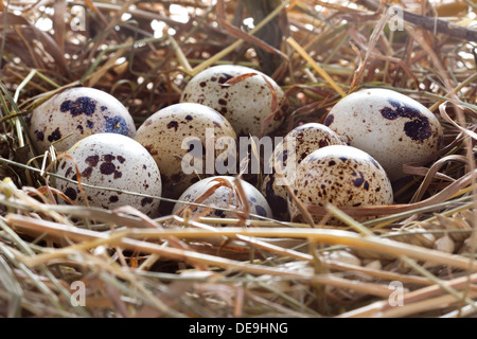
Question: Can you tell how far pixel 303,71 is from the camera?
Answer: Close to 12.3in.

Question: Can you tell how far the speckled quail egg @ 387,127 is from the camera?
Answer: Close to 9.5in.

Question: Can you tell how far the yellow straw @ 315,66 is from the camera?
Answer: Close to 11.0in.

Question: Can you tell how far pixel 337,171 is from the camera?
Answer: Close to 8.6in.

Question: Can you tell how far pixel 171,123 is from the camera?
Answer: Close to 9.8in.

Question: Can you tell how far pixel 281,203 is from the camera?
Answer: Close to 9.4in.

